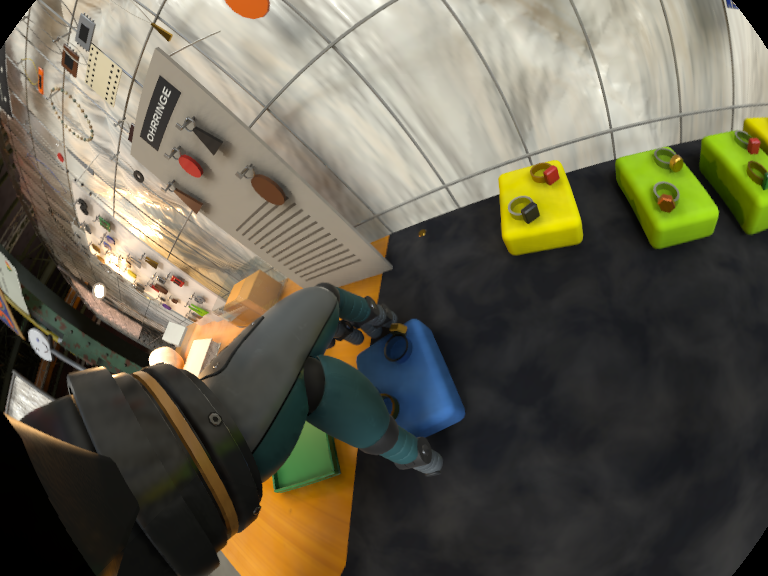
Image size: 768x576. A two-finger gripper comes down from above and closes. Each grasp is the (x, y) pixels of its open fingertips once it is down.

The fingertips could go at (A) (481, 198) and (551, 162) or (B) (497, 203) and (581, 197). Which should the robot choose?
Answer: B

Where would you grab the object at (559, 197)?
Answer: [[494, 218], [585, 198]]

